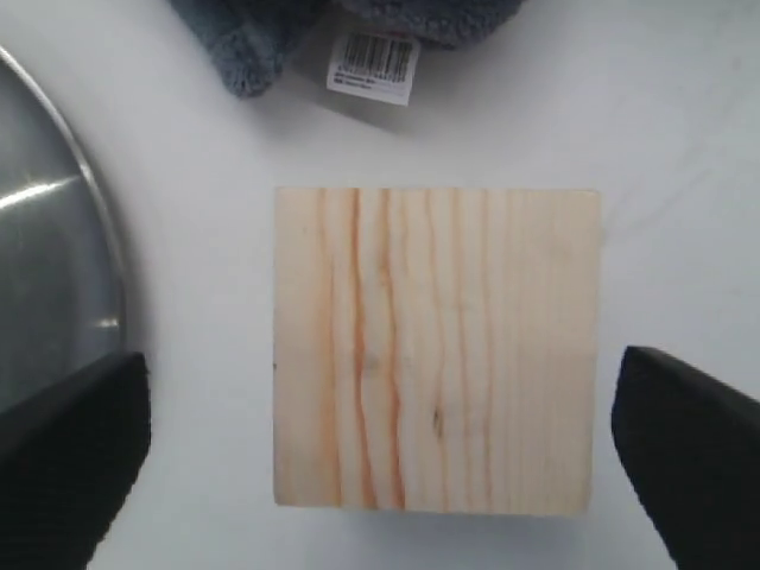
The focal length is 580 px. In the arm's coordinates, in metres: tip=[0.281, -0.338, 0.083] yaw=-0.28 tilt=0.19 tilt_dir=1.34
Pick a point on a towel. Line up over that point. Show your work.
Towel: pixel (249, 36)
Where the gripper would land: (385, 378)
Offset right in the image ≈ -0.045 m
Offset up in the image ≈ 0.090 m
Image right, in the arm's axes = (cos(yaw), sin(yaw)) = (cos(-0.28), sin(-0.28)) = (0.961, -0.276)
Image up, in the arm's axes = (-sin(yaw), cos(yaw)) = (0.276, 0.961)
Move = offset right × image right + offset up × image up = -0.045 × (0.961, -0.276) + 0.090 × (0.276, 0.961) = (-0.018, 0.099) m
Goal = tip + move = (0.281, -0.338) + (-0.018, 0.099) = (0.263, -0.239) m
Length of the move = √((-0.018)² + 0.099²) = 0.101 m
Lined up before the move (within 0.02 m)? 0.101 ≥ 0.02, so no
